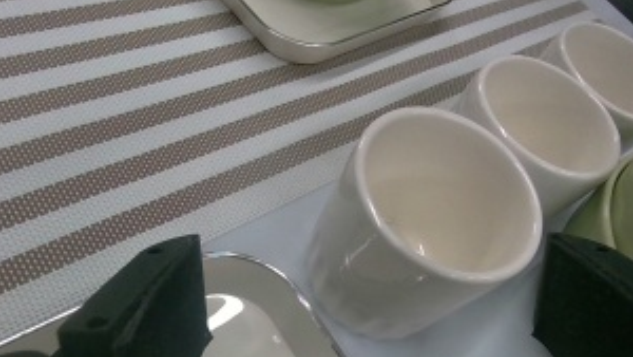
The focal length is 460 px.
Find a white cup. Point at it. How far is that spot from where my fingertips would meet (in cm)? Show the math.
Where the fingertips would meet: at (367, 263), depth ~ 11.4 cm
White cup: at (427, 229), depth ~ 19.1 cm
Forward = object depth - fingertip depth = 19.1 - 11.4 = 7.7 cm
Right of the fingertips ~ 3.2 cm
Down from the fingertips ~ -0.9 cm
Total distance = sqrt(forward**2 + right**2 + down**2) = sqrt(7.7**2 + 3.2**2 + (-0.9)**2) = 8.4 cm
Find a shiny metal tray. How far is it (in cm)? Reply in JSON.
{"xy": [307, 28], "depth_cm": 25.7}
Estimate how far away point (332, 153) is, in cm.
22.3
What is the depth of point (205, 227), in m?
0.185
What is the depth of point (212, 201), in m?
0.191
